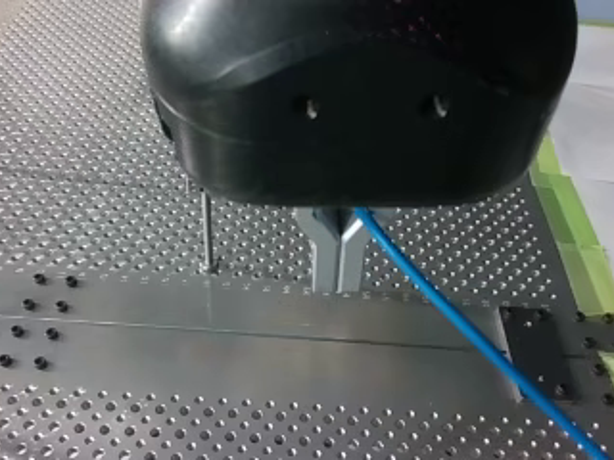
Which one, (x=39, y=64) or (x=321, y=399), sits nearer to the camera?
(x=321, y=399)

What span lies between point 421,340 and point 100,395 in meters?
0.29

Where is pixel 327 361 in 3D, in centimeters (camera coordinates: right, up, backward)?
(1.8, -11.9, -52.5)

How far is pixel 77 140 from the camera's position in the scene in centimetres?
70.4

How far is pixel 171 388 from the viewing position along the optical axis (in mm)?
491

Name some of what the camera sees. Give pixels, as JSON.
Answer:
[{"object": "cable", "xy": [455, 321]}]

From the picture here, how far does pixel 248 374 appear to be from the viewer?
1.664 ft

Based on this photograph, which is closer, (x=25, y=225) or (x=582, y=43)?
(x=25, y=225)

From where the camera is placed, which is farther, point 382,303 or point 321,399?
point 382,303

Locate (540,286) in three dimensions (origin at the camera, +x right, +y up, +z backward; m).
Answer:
(0.241, -0.059, -0.611)

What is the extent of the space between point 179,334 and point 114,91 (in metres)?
0.40

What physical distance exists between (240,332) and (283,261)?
0.10 m

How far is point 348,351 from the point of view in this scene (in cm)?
53.4

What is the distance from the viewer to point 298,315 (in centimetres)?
55.7

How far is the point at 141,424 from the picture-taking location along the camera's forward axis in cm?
46.7

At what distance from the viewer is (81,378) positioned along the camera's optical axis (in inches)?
19.27

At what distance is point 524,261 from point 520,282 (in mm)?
33

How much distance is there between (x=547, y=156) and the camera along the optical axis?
76.8 cm
